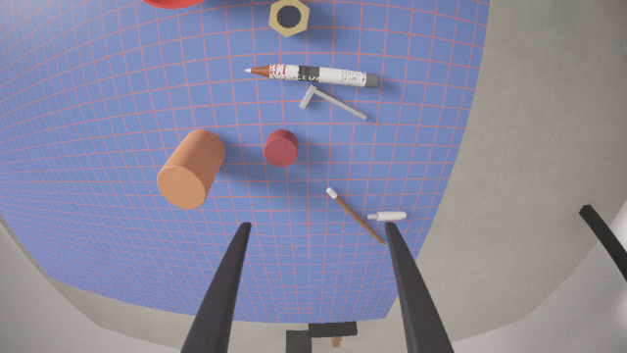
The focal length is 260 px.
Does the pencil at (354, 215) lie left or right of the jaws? Horizontally, the pencil at (354, 215) is offset from the gripper to the right.
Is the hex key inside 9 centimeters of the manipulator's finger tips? No.
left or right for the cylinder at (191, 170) With the gripper as reference, the cylinder at (191, 170) sits to the left.
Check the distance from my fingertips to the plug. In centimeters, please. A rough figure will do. Distance from the claw tips to the plug is estimated at 23 centimeters.
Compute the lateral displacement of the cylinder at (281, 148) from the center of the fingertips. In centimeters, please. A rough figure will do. The side offset from the fingertips to the cylinder at (281, 148) works out to 4 centimeters left.
